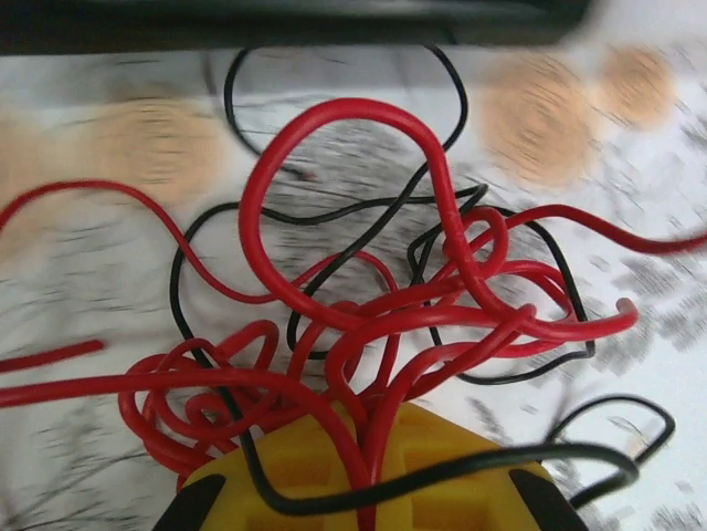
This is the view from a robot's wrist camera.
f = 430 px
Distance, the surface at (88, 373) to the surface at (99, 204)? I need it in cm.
About 3.6 cm apart.
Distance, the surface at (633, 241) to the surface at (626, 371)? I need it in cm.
About 4.0 cm apart.
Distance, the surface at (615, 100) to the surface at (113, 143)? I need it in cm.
About 14.5 cm apart.
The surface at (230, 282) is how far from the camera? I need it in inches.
The camera is 3.9 in from the surface at (230, 282).
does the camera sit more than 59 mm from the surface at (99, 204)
yes
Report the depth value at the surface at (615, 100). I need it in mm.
Around 136 mm.
